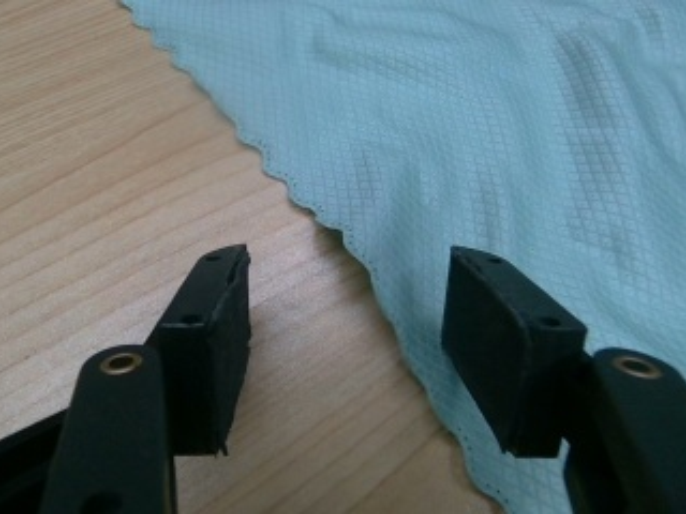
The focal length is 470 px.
1. Depth reading at pixel (547, 309)?
The camera sees pixel (547, 309) at a depth of 73 mm.
2. Is the blue cloth @ (515, 129) at less than 200 mm from the camera?
yes
3. What's the depth of pixel (256, 217) in this frame?
In camera coordinates, pixel (256, 217) has a depth of 124 mm.
4. From where this photo was taken, how far away is pixel (537, 63)?
The camera is separated from pixel (537, 63) by 161 mm.
5. Find the depth of pixel (277, 360).
The z-distance from the camera to pixel (277, 360) is 106 mm.
6. Tell me by how much pixel (487, 174) is farther from the camera than pixel (262, 382).
The distance from the camera to pixel (487, 174) exceeds that to pixel (262, 382) by 33 mm.
7. How far back from the lens is pixel (393, 176)?
Pixel (393, 176) is at a depth of 133 mm.
8. I'm wondering how far pixel (277, 360) is from the blue cloth @ (515, 129).
In the real scene, the blue cloth @ (515, 129) and pixel (277, 360) are separated by 100 mm, point to point.
